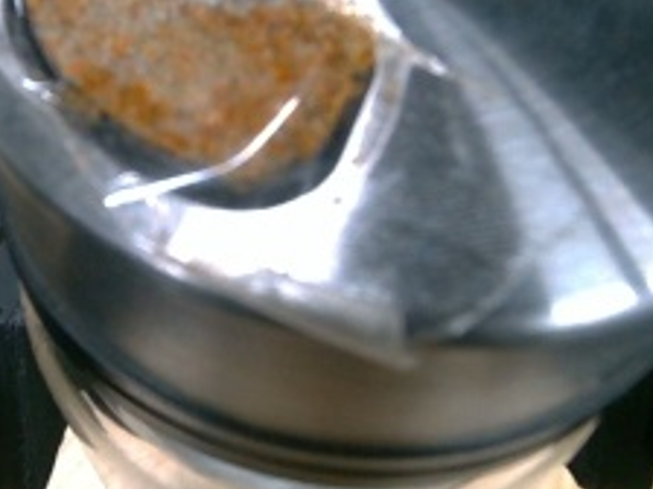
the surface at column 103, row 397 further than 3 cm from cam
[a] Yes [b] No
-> [a]
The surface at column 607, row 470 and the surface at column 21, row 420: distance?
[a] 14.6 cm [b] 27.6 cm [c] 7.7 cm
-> [c]
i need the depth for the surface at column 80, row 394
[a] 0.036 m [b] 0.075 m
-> [b]
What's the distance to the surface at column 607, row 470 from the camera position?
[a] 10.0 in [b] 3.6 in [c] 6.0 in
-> [b]
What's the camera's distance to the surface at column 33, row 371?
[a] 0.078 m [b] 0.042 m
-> [a]
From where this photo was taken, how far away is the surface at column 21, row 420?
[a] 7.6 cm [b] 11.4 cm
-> [a]
